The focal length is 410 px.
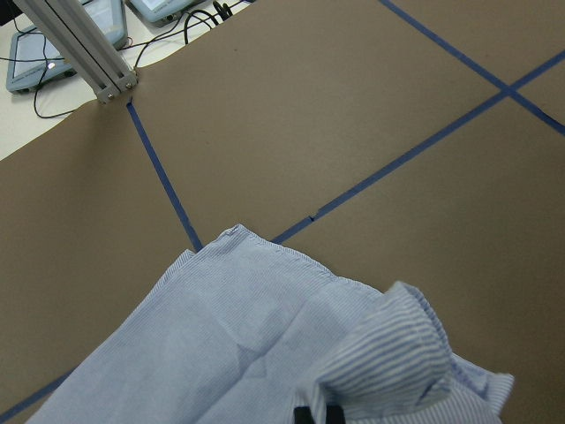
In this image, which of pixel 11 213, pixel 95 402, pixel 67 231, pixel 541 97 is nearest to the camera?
pixel 95 402

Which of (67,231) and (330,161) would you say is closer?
(330,161)

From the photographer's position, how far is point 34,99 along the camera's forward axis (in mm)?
897

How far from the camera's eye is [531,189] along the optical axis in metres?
0.400

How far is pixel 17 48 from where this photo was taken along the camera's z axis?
97.3 centimetres

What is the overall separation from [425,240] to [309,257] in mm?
117

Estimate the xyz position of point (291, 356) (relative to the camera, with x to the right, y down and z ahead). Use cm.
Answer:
(0.8, 13.6, 38.2)

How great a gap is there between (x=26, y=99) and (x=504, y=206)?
97.4 centimetres

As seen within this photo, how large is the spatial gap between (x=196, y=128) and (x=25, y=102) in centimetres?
58.0

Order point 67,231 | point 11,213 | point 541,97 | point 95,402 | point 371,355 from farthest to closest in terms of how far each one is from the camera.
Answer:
point 11,213 > point 67,231 > point 541,97 > point 95,402 > point 371,355

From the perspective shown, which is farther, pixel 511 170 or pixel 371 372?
pixel 511 170

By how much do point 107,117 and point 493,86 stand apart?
0.539 metres

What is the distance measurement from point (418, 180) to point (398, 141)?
0.057 m

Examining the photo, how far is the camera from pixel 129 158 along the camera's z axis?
0.575 metres

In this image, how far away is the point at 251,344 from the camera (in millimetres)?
396

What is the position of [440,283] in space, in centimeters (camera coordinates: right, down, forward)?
(14.5, 6.8, 38.0)

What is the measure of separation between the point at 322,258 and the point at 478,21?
1.223 ft

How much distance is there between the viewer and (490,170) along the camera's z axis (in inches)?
16.62

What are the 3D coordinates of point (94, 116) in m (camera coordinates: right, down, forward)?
(-0.298, -0.149, 0.642)

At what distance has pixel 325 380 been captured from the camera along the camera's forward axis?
0.158m

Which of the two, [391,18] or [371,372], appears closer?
[371,372]

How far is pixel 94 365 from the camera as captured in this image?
0.428 m

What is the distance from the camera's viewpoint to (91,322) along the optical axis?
46.3cm
